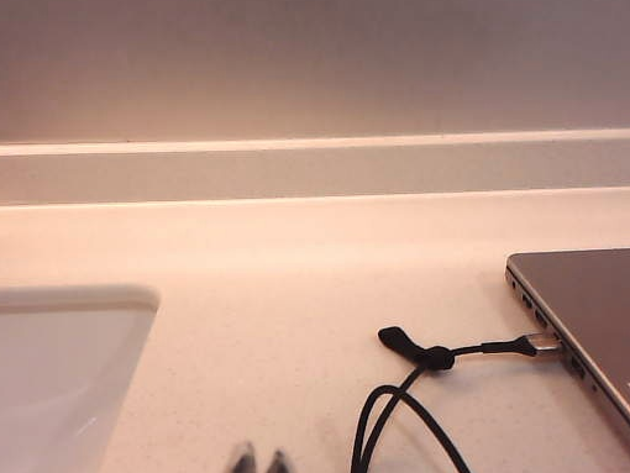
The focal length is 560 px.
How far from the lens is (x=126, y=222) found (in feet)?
1.587

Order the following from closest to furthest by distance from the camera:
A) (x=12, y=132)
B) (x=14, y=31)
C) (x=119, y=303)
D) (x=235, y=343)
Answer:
(x=235, y=343) < (x=119, y=303) < (x=14, y=31) < (x=12, y=132)

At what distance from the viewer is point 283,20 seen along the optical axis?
469mm

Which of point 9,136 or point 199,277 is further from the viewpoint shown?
point 9,136

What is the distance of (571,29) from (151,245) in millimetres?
395

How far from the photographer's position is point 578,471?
0.234 metres

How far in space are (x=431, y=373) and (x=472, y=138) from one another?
287 millimetres

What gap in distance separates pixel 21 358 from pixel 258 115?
0.281 m

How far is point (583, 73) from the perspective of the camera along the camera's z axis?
0.502 m

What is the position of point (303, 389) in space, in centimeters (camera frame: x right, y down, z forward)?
(-0.6, 7.8, 28.3)

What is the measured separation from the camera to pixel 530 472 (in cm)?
23.4

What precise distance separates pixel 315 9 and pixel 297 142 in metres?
0.112

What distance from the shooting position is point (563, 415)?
0.264 meters

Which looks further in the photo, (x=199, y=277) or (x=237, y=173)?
(x=237, y=173)

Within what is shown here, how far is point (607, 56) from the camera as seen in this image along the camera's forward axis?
0.497 metres

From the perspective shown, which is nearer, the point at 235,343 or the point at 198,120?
the point at 235,343

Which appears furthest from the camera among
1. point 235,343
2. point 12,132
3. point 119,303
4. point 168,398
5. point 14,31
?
point 12,132

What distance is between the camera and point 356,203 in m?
0.515

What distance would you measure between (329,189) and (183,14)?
0.192 meters

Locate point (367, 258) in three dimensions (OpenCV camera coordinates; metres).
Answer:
(0.039, 0.016, 0.413)

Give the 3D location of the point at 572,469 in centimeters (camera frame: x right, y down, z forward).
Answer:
(10.8, 9.8, 23.5)

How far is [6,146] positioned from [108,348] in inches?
10.95

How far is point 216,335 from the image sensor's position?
0.329 m
